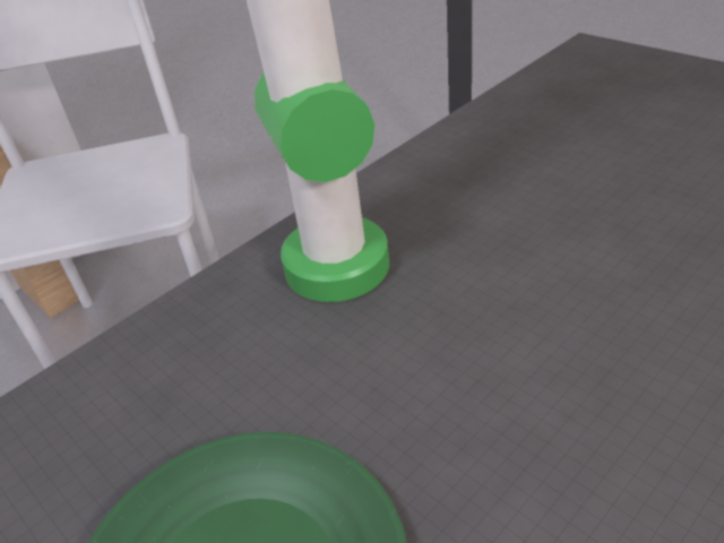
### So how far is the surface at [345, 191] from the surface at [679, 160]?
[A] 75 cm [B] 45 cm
B

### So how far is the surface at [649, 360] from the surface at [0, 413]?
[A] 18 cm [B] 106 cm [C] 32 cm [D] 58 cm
D

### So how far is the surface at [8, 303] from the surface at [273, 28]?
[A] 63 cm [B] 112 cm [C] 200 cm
B

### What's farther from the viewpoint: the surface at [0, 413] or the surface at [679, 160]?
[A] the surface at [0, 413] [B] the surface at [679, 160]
B

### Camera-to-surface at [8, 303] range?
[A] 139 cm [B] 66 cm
A

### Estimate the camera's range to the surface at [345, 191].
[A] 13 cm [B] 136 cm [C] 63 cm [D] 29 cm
C

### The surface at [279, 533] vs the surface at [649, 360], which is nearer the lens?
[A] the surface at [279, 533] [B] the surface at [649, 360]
A

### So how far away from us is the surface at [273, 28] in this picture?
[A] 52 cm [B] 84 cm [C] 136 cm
A

